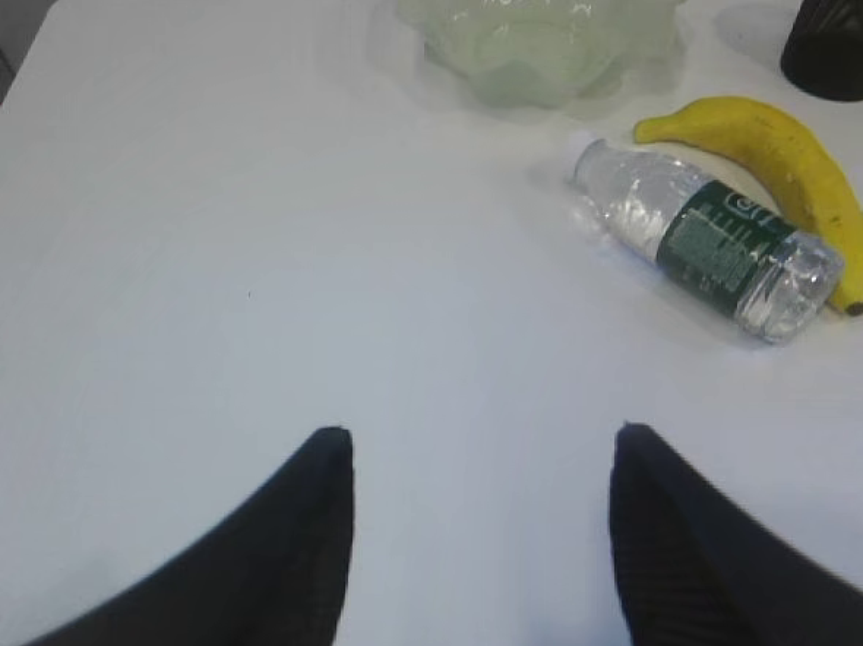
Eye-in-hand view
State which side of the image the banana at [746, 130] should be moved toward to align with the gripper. left
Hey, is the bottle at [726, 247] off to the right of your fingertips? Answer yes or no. yes
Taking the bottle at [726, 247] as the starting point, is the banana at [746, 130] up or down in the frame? up
